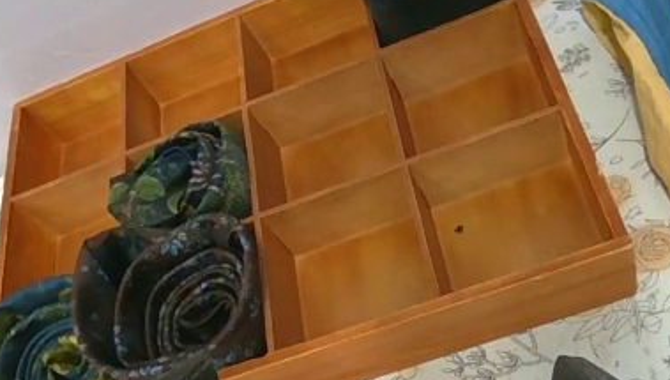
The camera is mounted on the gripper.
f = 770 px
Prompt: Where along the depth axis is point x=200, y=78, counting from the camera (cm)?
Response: 54.9

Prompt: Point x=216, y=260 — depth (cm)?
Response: 41.2

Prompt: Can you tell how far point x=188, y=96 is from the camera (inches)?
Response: 21.9

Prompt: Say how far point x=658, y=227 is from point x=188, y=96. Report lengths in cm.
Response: 33.1

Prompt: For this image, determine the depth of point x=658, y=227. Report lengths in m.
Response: 0.376

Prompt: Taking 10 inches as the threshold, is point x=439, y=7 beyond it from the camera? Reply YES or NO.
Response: YES.

